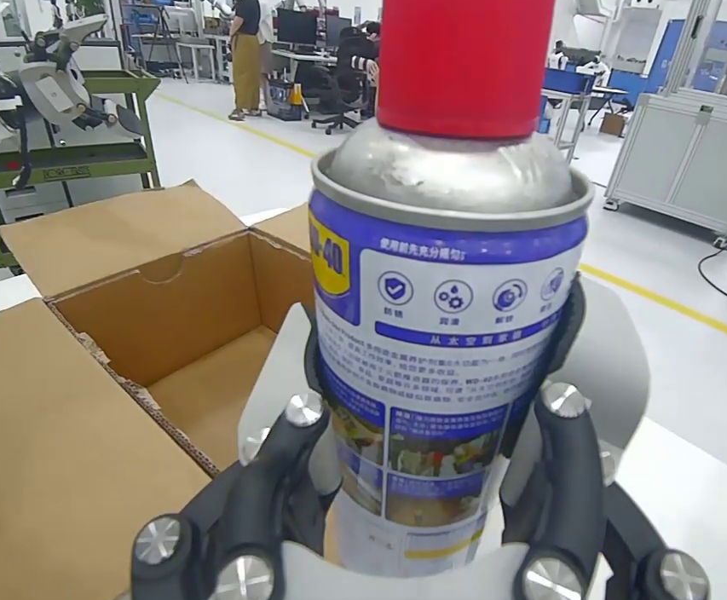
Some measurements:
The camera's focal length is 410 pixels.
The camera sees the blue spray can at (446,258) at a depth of 2.8 in.
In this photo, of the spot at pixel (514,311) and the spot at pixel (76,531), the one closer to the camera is the spot at pixel (514,311).
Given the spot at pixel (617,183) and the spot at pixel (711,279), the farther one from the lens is the spot at pixel (617,183).
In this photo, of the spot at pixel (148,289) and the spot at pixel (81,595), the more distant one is the spot at pixel (148,289).
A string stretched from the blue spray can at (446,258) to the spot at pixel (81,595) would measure 9.9 in.
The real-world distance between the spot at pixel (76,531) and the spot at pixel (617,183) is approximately 141.2 in.
